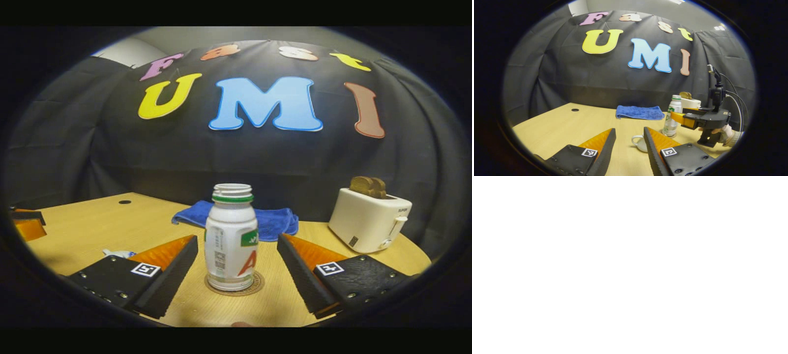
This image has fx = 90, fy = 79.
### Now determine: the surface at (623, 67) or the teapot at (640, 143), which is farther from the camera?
The surface at (623, 67).

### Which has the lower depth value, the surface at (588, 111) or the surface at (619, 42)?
The surface at (588, 111).

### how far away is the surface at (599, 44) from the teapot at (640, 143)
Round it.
81 cm.

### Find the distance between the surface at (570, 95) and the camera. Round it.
61 cm.

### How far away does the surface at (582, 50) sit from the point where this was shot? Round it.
57 cm.

